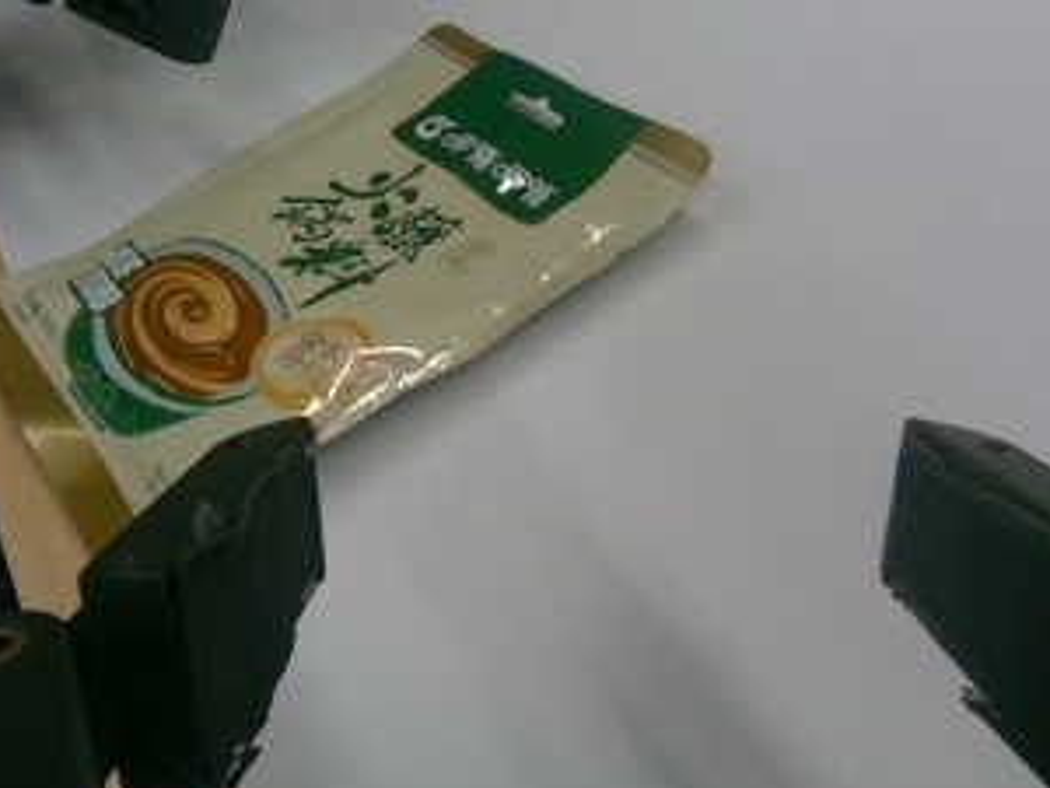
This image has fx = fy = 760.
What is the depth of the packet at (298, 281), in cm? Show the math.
Physical size ≈ 18.2 cm
Edge pixels: (26, 433), (613, 106)
Size in the image = √((613 - 26)² + (433 - 106)²) = 672 px
Distance from the camera = focal length × physical size / size in the image = 760 × 18.2 / 672 = 20.6 cm
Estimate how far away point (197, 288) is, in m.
0.203
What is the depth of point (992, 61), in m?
0.249
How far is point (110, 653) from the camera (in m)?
0.064
